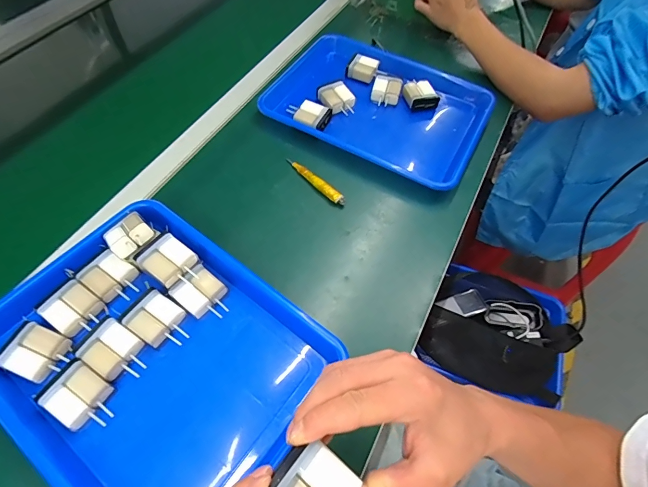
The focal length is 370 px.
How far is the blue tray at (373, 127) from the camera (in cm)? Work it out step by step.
Opposite edges: (291, 65), (476, 147)
Actual size across the line of sight: about 33.6 cm
Size in pixels = sqrt((476 - 291)^2 + (147 - 65)^2) = 202 px
Depth = focal length * actual size / size in pixels = 370 * 33.6 / 202 = 61.5 cm
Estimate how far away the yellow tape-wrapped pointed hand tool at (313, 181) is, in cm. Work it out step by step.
Opposite edges: (287, 159), (344, 204)
Actual size across the line of sight: about 10.6 cm
Size in pixels = sqrt((344 - 287)^2 + (204 - 159)^2) = 73 px
Depth = focal length * actual size / size in pixels = 370 * 10.6 / 73 = 53.7 cm
